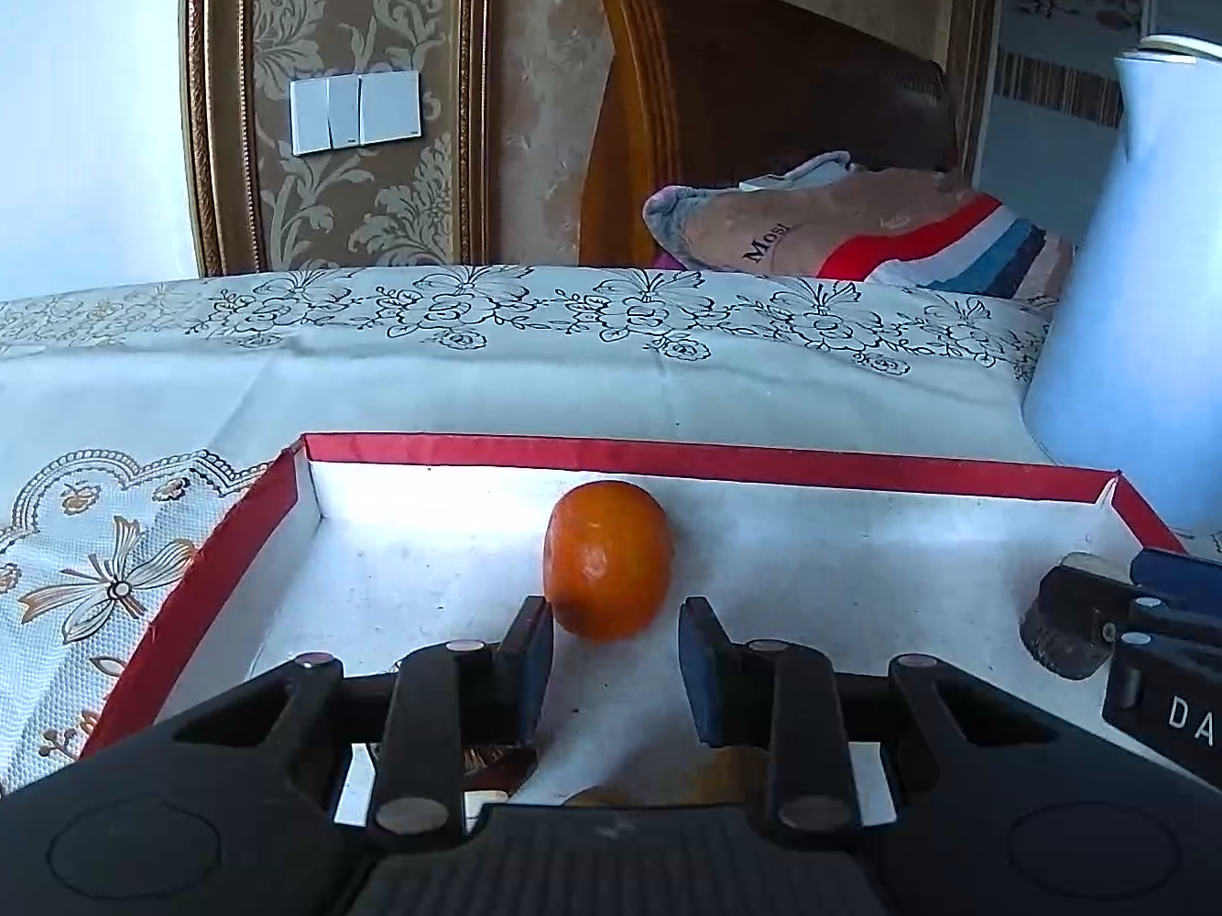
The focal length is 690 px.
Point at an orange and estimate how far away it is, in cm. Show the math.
Pixel: (609, 540)
Edges: (607, 480), (607, 639)
Apparent size = 639 − 480 = 159 px
Physical size ≈ 4.4 cm
Distance from the camera = focal length × physical size / apparent size = 690 × 4.4 / 159 = 19.1 cm
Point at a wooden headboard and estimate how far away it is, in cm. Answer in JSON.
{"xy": [725, 81], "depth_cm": 111.0}
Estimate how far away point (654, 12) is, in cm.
95.0
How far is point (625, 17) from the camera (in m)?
0.91
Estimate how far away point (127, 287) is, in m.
0.44
